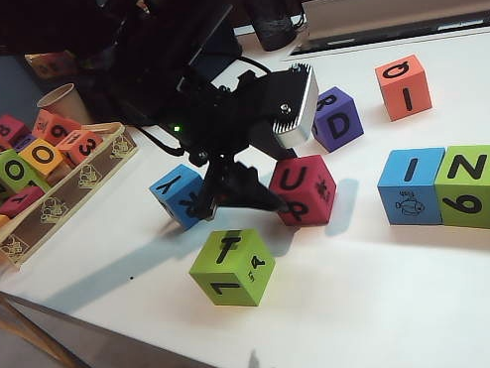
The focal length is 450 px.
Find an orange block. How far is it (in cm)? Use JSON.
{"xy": [402, 78], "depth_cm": 52.3}
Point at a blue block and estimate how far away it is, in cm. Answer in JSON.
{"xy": [406, 183], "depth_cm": 39.0}
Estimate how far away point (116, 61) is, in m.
0.33
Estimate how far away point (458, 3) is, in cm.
71.8
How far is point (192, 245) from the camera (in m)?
0.52
